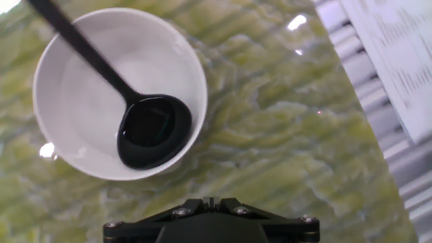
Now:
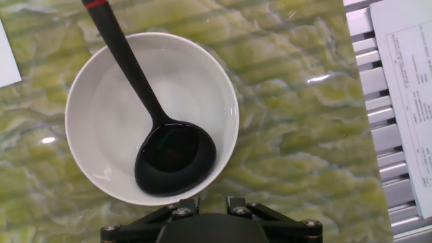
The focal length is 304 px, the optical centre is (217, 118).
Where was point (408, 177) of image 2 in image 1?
[389, 103]
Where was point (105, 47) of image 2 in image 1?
[58, 35]
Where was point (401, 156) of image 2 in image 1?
[378, 82]
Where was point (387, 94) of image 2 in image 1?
[349, 23]
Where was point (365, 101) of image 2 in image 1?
[330, 36]
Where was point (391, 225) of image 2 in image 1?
[383, 155]
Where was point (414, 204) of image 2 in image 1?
[401, 130]
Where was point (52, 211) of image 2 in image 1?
[52, 209]
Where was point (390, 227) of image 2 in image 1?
[382, 157]
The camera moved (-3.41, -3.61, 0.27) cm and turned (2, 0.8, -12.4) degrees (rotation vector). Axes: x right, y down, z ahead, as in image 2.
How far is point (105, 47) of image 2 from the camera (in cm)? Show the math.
Match in image 1: (58, 35)
Lens distortion: small
With the camera's turn undone = (58, 35) rotated by (-2, -0.8, 12.4) degrees = (75, 13)
Disparity in y = 13 - 47 = -34 px
Pixels from centre = 13 - 118 = -105 px
Depth = (focal length · move down - pixels from centre · move ahead) / disparity = (304 · (-3.61) - (-105) · 0.27) / (-34) = (-1097.44 - (-28.35)) / (-34) = -1069.09 / (-34) = 31.4 cm
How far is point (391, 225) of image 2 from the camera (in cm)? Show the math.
Match in image 1: (383, 155)
Lens distortion: small
With the camera's turn undone = (383, 155) rotated by (-2, -0.8, 12.4) degrees = (366, 200)
Disparity in x = 366 - 391 = -25 px
Pixels from centre = 366 - 217 = 149 px
Depth = (focal length · move right - pixels from centre · move ahead) / disparity = (304 · (-3.41) - 149 · 0.27) / (-25) = (-1036.64 - 40.23) / (-25) = -1076.87 / (-25) = 43.1 cm
